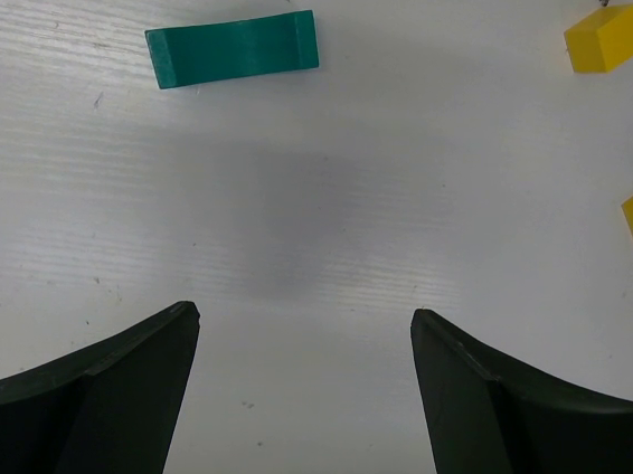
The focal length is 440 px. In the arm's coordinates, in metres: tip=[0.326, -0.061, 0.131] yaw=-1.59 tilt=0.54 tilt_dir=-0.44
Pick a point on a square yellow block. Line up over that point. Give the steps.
Square yellow block: at (608, 37)
Spot straight below the gripper: (261, 217)
Gap right in the picture ≈ 0.188 m
Gap up in the picture ≈ 0.098 m
Picture right, in the arm's axes = (cos(yaw), sin(yaw)) = (cos(-1.59), sin(-1.59)) = (-0.019, -1.000)
Picture up, in the arm's axes = (-sin(yaw), cos(yaw)) = (1.000, -0.019)
Move = gap right × picture right + gap up × picture up = 0.188 × (-0.019, -1.000) + 0.098 × (1.000, -0.019) = (0.094, -0.190) m
Goal = tip + move = (0.326, -0.061) + (0.094, -0.190) = (0.420, -0.251) m
Distance to move = √(0.094² + (-0.190)²) = 0.212 m
Lined up before the move (within 0.02 m)? 0.212 ≥ 0.02, so no
